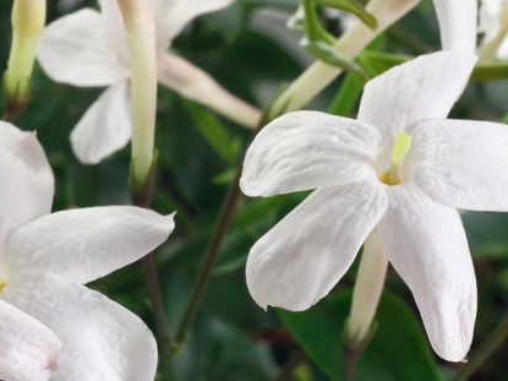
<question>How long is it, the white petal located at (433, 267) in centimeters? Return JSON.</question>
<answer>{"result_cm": 1.2}</answer>
